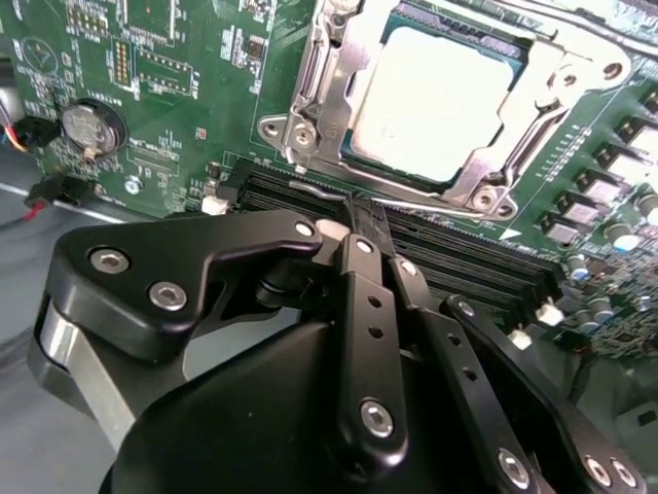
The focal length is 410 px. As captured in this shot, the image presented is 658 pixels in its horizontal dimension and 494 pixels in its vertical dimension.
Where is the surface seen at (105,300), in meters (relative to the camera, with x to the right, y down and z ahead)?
(-0.037, 0.009, 0.068)

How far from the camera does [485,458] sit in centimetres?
6.5

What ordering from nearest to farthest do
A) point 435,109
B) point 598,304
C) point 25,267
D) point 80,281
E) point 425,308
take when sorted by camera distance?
point 80,281 < point 425,308 < point 435,109 < point 25,267 < point 598,304

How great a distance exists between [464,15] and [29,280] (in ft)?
0.58

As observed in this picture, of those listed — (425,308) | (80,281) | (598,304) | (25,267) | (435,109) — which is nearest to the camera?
(80,281)

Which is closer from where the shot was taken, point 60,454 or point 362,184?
point 60,454

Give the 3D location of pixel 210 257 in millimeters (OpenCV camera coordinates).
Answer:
(-25, 3, 88)

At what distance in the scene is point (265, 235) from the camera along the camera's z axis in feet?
0.34

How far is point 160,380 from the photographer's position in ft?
0.23

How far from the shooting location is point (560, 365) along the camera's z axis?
198mm

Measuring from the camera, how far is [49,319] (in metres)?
0.07

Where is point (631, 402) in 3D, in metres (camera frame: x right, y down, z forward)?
(0.144, 0.075, 0.190)

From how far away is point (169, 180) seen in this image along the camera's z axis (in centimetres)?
17.1

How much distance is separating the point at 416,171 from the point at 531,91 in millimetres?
42

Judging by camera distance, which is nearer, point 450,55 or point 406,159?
point 450,55

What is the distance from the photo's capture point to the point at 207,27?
0.419ft

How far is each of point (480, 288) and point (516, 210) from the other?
1.68 inches

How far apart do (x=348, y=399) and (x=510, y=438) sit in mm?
31

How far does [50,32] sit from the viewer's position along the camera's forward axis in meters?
0.14

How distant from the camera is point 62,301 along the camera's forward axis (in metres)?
0.07

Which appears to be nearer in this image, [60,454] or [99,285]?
[99,285]

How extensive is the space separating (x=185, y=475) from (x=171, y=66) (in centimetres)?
13.0

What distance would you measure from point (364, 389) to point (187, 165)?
128mm
